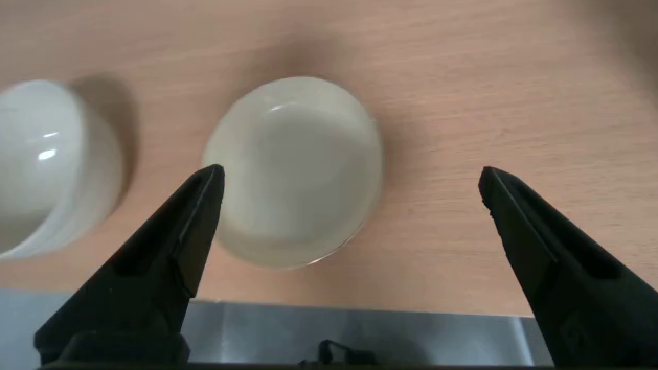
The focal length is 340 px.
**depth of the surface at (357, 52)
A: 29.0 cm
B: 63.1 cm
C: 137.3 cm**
A

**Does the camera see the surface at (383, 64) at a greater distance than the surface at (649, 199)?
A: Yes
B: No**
A

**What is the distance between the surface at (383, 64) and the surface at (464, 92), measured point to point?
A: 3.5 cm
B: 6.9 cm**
B

